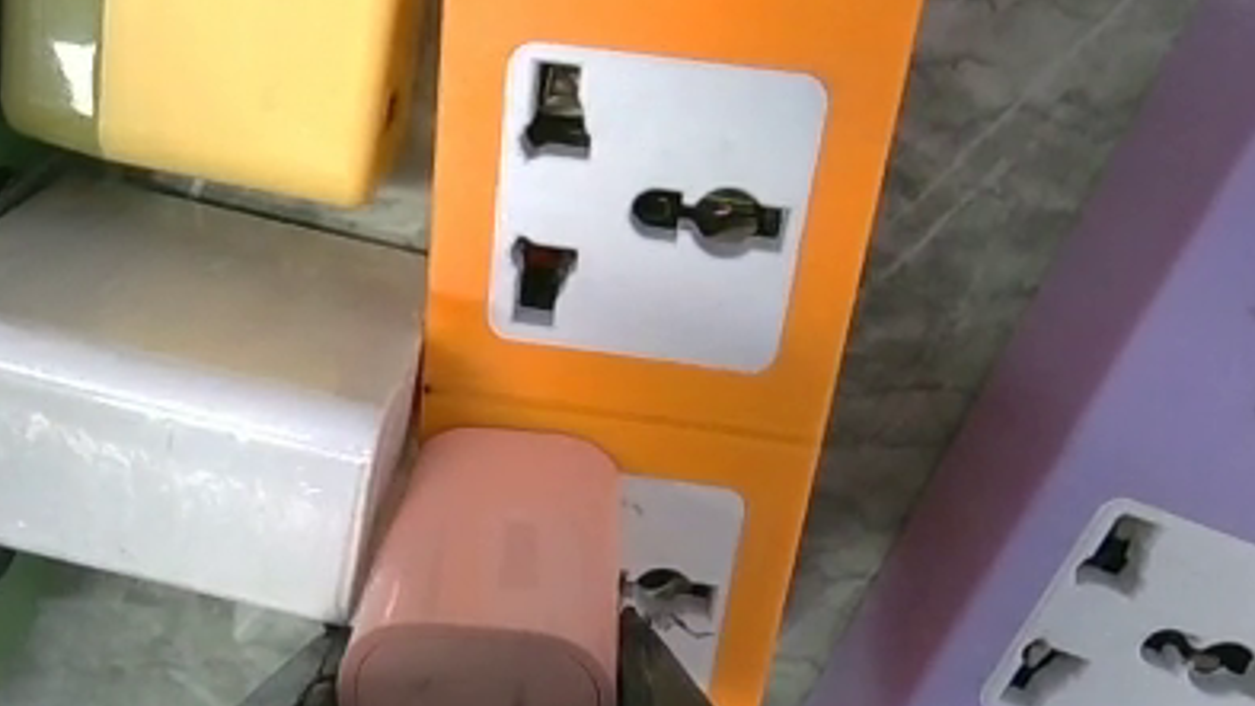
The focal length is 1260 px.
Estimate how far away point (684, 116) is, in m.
0.131
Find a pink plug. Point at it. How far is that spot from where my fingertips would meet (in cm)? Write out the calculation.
Where the fingertips would meet: pixel (481, 654), depth ≈ 14.9 cm
Pink plug: pixel (480, 682), depth ≈ 12.2 cm
Forward = object depth - fingertip depth = 12.2 - 14.9 = -2.7 cm
Right of the fingertips ≈ 0.1 cm
Down from the fingertips ≈ -0.1 cm
Distance = √(forward² + right² + down²) = √((-2.7)² + 0.1² + (-0.1)²) = 2.7 cm
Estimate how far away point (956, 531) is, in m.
0.166
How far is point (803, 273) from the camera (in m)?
0.139
